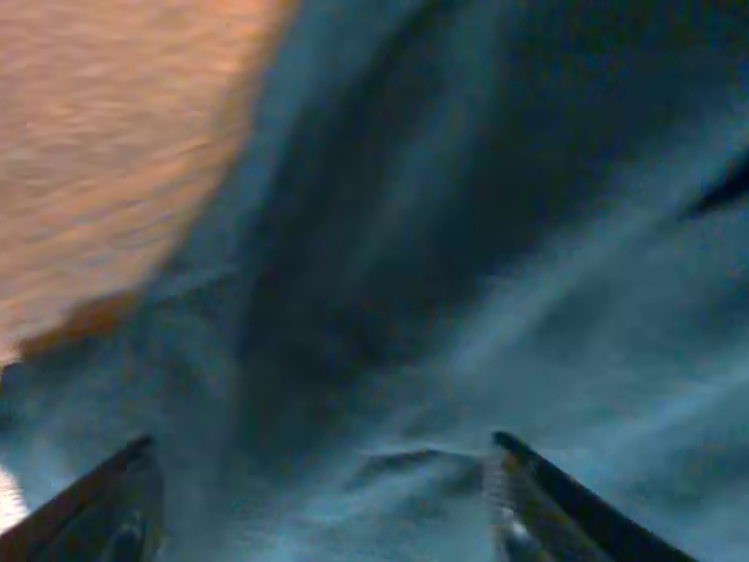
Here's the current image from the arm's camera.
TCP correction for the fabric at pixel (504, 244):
Right: 4.4 cm and up: 2.6 cm.
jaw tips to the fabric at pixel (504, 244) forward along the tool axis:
4.4 cm.
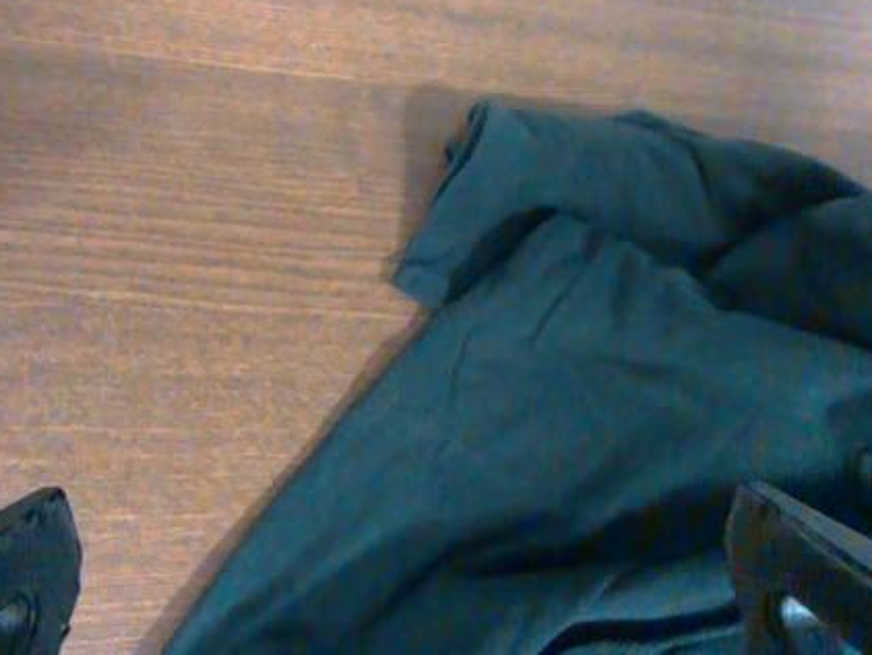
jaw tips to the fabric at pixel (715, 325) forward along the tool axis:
18.5 cm.
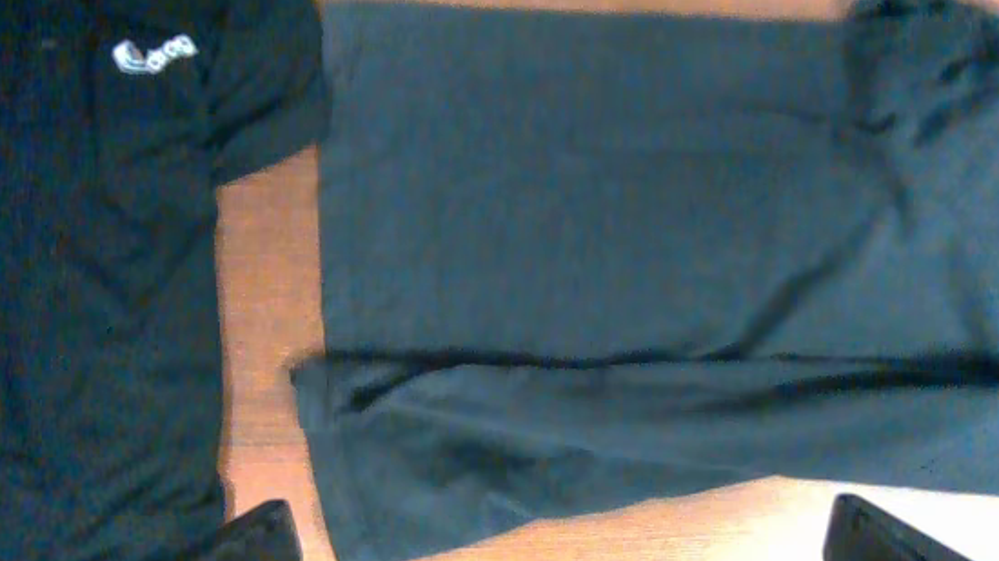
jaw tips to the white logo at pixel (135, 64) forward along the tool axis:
31.9 cm.
